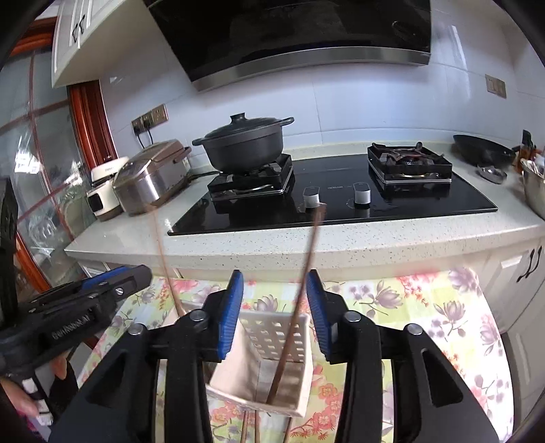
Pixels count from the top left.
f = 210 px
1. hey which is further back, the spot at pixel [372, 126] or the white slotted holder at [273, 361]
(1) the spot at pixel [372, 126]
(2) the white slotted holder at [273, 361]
(1)
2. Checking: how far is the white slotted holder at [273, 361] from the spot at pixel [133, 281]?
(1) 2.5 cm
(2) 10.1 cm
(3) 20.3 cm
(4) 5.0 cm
(3)
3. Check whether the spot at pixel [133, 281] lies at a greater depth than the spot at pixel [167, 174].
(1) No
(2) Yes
(1)
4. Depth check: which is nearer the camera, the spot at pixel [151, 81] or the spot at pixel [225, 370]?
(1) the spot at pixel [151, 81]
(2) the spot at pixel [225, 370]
(2)
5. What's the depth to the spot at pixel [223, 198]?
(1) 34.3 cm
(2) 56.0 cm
(2)
